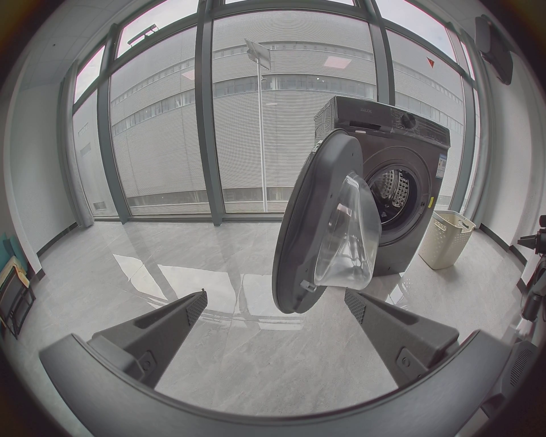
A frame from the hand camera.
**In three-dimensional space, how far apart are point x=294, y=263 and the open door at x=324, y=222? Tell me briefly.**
About 74 mm.

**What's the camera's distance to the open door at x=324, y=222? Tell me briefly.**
About 209 mm from the camera.

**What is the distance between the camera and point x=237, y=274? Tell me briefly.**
817 mm, roughly.

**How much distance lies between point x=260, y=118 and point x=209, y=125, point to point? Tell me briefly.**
That's roughly 416 mm.

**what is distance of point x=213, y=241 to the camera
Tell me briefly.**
1116 mm.

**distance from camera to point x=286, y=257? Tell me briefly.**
Approximately 189 mm.

